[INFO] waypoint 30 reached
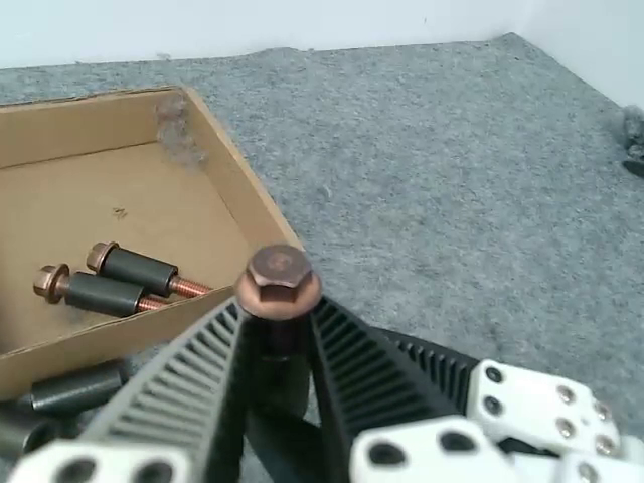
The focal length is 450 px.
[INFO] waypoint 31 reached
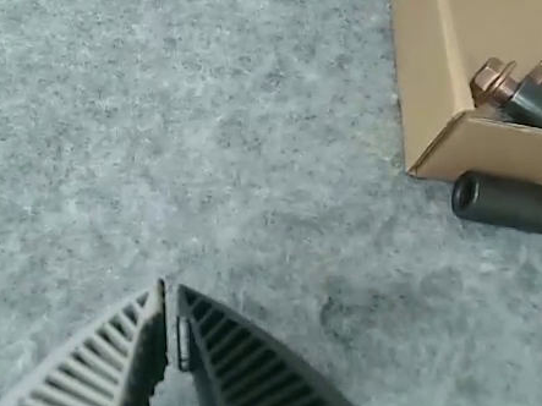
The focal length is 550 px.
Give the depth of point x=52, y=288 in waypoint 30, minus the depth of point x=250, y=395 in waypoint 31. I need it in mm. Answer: 122 mm
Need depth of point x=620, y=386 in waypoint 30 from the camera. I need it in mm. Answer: 261 mm
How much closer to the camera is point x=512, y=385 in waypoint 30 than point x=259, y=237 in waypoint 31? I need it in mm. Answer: 63 mm
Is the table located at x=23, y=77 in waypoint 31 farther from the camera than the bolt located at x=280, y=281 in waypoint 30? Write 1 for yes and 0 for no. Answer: 1
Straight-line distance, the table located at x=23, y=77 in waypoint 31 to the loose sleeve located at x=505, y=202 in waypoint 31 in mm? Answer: 179 mm
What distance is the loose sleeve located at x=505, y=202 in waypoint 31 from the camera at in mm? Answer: 198 mm
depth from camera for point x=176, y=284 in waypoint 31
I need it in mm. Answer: 173 mm
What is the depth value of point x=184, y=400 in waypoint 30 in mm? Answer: 84 mm
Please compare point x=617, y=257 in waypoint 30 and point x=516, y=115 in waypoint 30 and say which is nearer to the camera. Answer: point x=617, y=257 in waypoint 30
